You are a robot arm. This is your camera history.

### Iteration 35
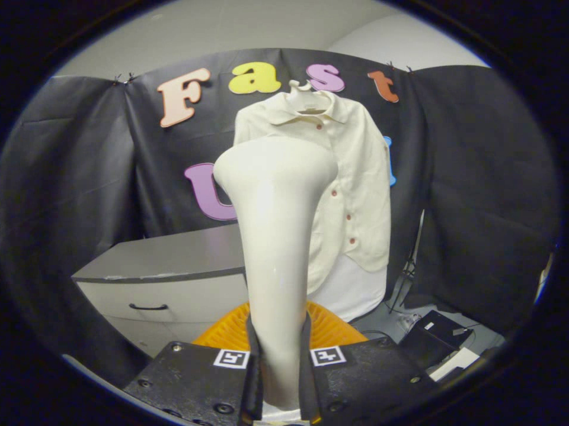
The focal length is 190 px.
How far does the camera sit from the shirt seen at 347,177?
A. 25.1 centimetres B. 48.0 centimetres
B.

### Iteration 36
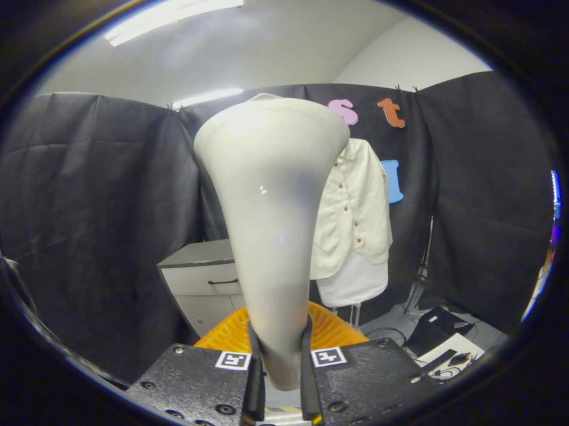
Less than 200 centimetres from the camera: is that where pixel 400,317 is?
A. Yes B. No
A.
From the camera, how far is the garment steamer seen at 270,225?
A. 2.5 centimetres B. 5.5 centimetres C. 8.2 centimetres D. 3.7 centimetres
C.
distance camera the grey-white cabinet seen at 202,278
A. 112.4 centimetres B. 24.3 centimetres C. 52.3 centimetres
C.
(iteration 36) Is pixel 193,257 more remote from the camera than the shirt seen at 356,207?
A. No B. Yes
A.

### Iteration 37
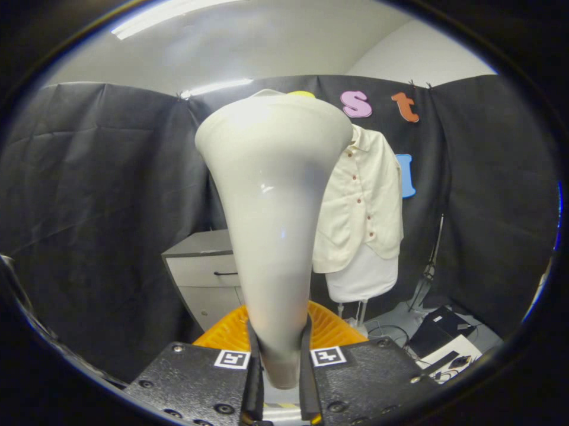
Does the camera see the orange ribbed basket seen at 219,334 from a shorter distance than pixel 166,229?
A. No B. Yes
B.

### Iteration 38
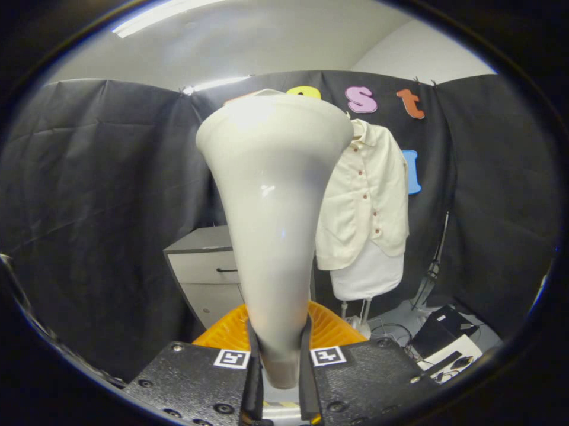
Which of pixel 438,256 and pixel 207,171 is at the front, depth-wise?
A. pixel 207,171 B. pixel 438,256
A.
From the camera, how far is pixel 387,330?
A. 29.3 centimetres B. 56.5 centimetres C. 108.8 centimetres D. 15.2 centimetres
C.
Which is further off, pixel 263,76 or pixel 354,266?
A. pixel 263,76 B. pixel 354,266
A.
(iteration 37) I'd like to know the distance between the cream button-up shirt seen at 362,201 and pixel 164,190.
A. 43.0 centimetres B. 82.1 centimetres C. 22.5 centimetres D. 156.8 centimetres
B.
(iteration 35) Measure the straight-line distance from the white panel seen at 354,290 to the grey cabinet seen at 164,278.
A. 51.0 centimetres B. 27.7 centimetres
A.
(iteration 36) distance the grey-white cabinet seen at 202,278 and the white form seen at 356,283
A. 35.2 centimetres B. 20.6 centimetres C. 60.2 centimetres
C.
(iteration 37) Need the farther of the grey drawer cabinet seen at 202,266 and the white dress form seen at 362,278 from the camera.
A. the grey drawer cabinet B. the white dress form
B.
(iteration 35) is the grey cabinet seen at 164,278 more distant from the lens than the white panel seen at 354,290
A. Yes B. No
B.
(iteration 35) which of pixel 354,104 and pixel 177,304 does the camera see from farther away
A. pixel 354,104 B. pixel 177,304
A.
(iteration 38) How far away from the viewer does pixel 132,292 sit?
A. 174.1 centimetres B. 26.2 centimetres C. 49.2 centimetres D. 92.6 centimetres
C.
